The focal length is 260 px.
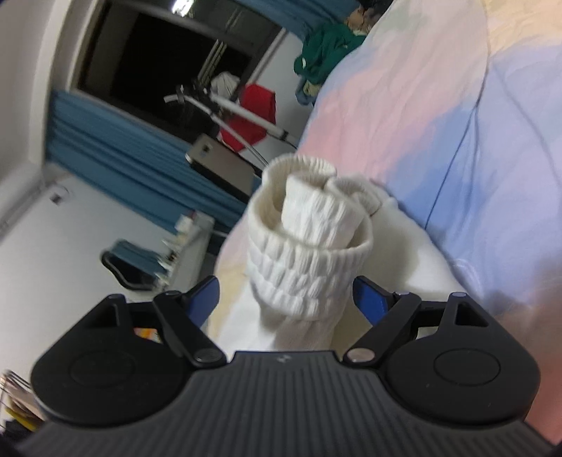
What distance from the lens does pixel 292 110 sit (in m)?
1.677

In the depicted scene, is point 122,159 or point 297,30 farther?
point 122,159

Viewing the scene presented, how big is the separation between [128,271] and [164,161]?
35.07 inches

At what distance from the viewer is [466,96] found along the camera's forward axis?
0.677ft

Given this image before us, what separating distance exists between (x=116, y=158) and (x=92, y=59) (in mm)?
1043

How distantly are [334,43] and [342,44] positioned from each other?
46 mm

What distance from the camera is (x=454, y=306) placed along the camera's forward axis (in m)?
0.070

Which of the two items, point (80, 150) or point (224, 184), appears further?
point (80, 150)

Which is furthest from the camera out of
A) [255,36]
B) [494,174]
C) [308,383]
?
[255,36]

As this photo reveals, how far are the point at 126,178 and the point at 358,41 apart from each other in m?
1.975

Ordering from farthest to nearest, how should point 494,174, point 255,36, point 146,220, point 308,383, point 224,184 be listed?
1. point 146,220
2. point 255,36
3. point 224,184
4. point 494,174
5. point 308,383

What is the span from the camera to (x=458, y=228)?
0.580ft

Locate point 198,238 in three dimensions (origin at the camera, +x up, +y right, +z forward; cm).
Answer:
(-12.5, -67.1, 192.7)

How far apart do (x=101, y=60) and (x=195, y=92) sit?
1.607 meters

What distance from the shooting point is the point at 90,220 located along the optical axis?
180.2 cm

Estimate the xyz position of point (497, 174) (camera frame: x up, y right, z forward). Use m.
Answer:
(0.037, 0.168, 0.156)

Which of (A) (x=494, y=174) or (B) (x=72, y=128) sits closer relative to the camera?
(A) (x=494, y=174)

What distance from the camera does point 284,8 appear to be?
46.46 inches

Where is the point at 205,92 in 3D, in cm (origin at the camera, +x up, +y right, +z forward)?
(57.0, -35.6, 101.8)

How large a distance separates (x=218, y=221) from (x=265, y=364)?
2031 millimetres

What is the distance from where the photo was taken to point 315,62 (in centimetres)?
114.1

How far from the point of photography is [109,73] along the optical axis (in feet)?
5.418

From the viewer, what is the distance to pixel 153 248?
206.3 centimetres
